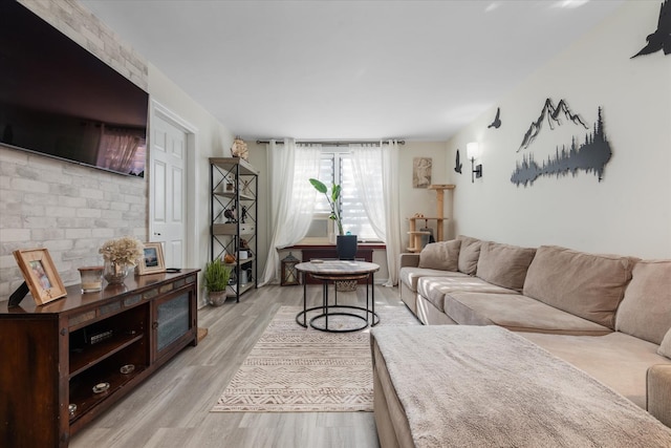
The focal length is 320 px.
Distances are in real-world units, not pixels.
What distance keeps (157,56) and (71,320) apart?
2.24m

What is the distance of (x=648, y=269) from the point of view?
5.46 ft

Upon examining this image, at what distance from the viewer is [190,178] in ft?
12.2

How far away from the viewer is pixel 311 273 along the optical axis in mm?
2930

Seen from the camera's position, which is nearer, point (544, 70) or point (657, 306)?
point (657, 306)

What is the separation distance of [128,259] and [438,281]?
101 inches

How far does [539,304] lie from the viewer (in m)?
2.19

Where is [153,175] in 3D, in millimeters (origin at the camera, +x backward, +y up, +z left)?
(-2984, 453, 1710)

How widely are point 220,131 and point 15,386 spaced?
147 inches

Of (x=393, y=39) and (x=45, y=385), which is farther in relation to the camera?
(x=393, y=39)

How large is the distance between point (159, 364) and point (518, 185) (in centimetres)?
350

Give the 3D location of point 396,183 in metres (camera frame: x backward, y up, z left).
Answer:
(-5.23, 0.67, -1.01)

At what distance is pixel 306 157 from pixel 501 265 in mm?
3453

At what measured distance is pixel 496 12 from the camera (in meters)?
2.12

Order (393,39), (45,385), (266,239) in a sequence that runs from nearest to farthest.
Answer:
(45,385) → (393,39) → (266,239)

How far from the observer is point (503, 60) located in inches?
108

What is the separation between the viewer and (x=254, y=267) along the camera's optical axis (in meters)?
5.10

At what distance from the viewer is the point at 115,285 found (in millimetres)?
1944

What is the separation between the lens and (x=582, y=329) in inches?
68.7

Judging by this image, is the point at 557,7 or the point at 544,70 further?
the point at 544,70

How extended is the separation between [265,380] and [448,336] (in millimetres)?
1260

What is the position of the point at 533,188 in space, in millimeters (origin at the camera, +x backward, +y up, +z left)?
(-2984, 335, -1857)

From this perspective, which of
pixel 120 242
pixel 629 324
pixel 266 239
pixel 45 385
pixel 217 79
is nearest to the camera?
pixel 45 385
